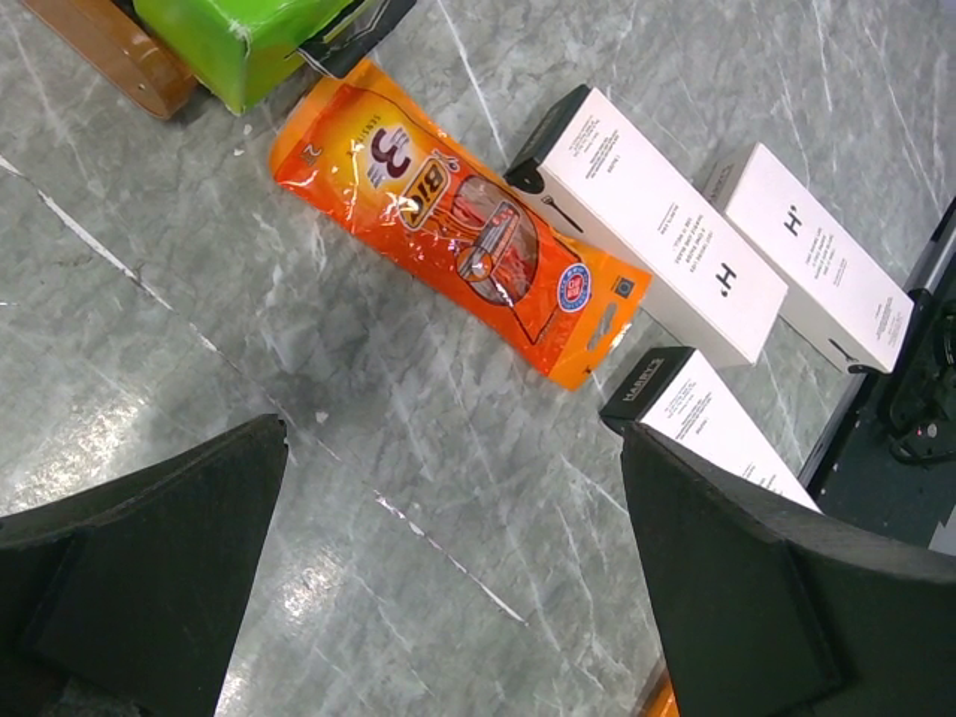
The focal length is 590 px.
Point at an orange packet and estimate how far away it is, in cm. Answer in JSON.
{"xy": [465, 239], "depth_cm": 26.7}
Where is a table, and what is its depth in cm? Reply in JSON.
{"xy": [447, 553], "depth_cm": 28.1}
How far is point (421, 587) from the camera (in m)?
0.27
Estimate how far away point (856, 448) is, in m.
0.40
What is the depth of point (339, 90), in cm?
25.6
